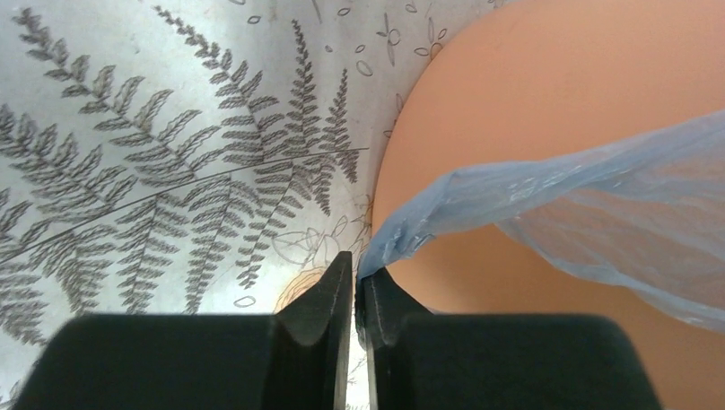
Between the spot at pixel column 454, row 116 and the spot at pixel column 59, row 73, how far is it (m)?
0.124 meters.
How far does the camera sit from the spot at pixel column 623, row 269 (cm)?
9.9 centimeters.
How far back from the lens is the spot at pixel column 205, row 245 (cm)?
13.4 centimeters.
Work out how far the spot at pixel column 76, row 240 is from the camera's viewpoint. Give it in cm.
10.6 centimeters.
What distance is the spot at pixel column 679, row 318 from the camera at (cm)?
9.3 centimeters.
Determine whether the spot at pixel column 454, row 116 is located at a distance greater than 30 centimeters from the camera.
No.
